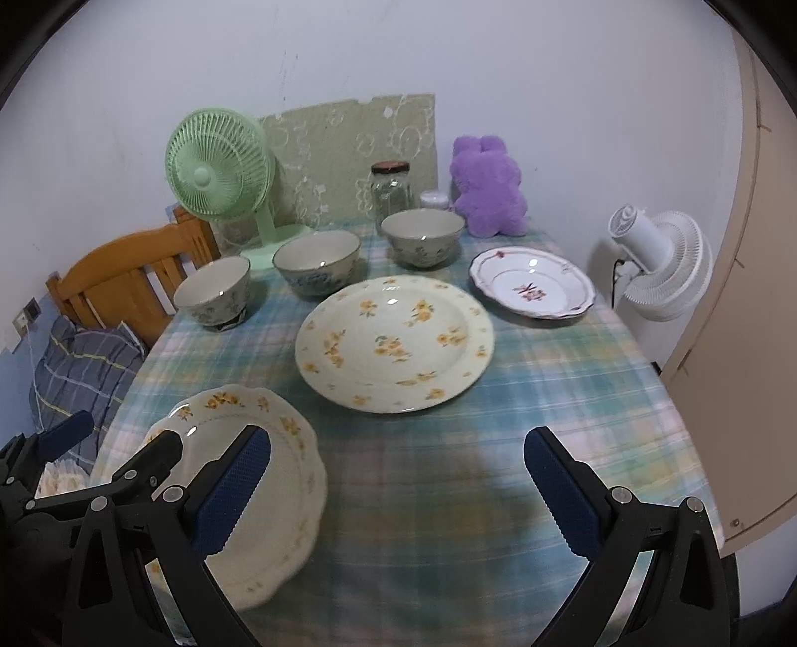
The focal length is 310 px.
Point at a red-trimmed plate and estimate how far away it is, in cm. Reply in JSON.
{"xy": [533, 289], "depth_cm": 39.8}
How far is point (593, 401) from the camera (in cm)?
26.0
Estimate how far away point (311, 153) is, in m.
0.539
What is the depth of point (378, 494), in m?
0.221
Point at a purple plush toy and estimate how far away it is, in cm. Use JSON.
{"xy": [491, 189], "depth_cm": 49.1}
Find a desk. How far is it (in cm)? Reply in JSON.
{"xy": [498, 448], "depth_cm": 24.1}
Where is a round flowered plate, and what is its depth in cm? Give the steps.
Location: (394, 344)
Edges: (295, 354), (494, 335)
Size in the image = √((494 − 295)² + (354 − 335)²) = 200 px
True size ≈ 20.2 cm
Depth = focal length × true size / size in the image = 310 × 20.2 / 200 = 31.3 cm
